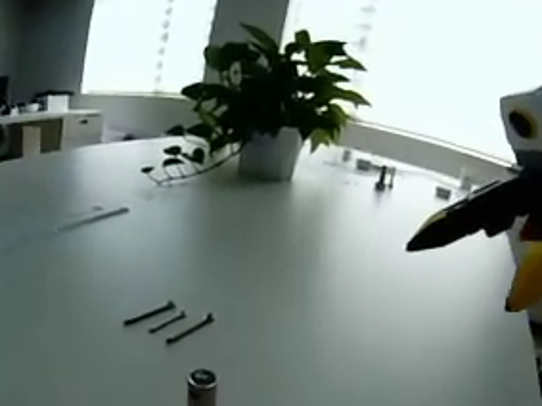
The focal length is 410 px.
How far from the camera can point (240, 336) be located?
0.308m

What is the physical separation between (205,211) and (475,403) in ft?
1.557

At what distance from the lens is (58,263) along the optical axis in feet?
1.278

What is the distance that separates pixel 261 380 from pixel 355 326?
0.123 m

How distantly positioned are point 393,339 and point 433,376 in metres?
0.056

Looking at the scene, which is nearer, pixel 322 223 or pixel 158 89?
pixel 322 223

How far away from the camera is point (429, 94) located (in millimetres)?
2306

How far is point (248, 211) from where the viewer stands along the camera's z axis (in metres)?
0.656

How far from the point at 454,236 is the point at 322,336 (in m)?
0.141

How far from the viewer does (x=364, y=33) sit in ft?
8.020

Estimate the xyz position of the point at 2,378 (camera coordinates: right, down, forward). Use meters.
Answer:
(-0.186, 0.105, 0.212)

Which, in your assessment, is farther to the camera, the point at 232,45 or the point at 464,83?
the point at 464,83

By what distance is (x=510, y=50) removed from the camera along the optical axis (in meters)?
2.011

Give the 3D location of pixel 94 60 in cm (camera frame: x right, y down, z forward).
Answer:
(-180.2, -158.0, 378.1)

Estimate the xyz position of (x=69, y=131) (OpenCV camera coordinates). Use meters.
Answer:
(-1.567, -0.646, 2.907)

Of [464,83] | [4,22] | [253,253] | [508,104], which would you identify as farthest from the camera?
[4,22]

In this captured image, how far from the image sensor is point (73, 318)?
0.975ft

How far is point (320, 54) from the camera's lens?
866 mm

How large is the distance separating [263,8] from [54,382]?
9.602 ft

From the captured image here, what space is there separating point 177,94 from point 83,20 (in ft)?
5.888

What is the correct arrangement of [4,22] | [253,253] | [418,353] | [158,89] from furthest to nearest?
[4,22]
[158,89]
[253,253]
[418,353]

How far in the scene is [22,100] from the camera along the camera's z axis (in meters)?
4.551

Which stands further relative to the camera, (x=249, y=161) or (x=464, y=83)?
(x=464, y=83)
